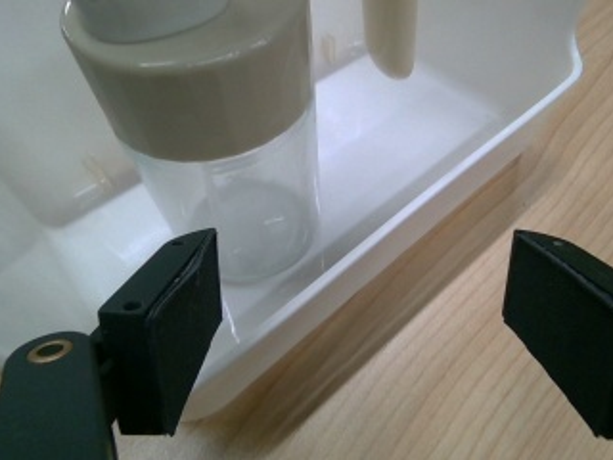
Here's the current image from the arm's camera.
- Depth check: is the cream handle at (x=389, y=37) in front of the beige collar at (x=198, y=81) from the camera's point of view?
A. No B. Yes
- A
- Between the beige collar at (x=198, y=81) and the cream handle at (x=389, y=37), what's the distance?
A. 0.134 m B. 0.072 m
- B
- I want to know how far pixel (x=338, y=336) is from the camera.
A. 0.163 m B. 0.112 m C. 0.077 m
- A
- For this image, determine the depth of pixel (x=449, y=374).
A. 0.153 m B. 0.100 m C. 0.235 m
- A
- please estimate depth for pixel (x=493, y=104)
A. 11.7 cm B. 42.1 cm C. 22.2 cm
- C
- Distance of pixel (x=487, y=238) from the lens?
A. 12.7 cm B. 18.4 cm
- B
